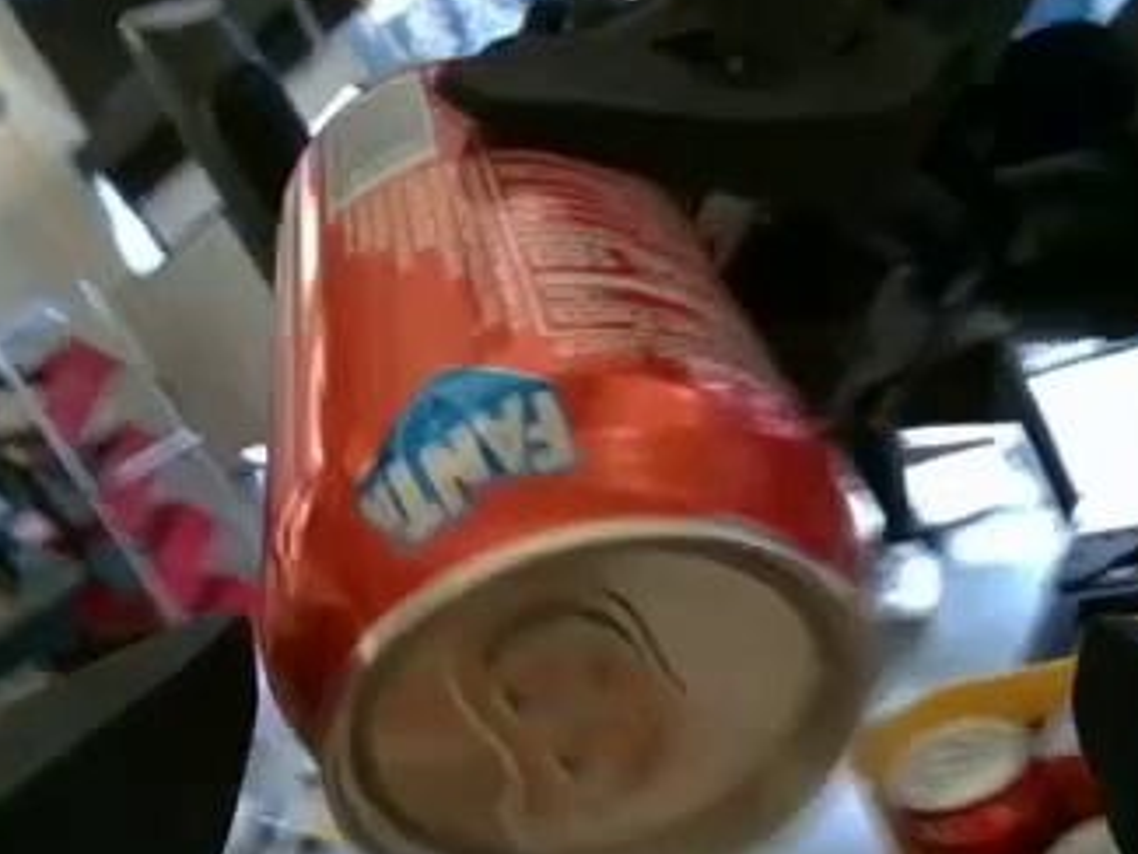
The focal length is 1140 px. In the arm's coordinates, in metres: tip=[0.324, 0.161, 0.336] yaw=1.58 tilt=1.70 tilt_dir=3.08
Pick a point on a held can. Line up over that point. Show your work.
Held can: at (537, 481)
Where the gripper would land: (632, 671)
Gap right in the picture ≈ 0.001 m
Gap up in the picture ≈ -0.004 m
Picture right, in the arm's axes = (cos(yaw), sin(yaw)) = (cos(1.58), sin(1.58)) = (-0.009, 1.000)
Picture up, in the arm's axes = (-sin(yaw), cos(yaw)) = (-1.000, -0.009)
Move = gap right × picture right + gap up × picture up = 0.001 × (-0.009, 1.000) + (-0.004) × (-1.000, -0.009) = (0.004, 0.001) m
New position = tip + move = (0.324, 0.161) + (0.004, 0.001) = (0.328, 0.162) m
Distance to move = √(0.004² + 0.001²) = 0.004 m
Lined up already (within 0.02 m)? 0.004 < 0.02, so yes
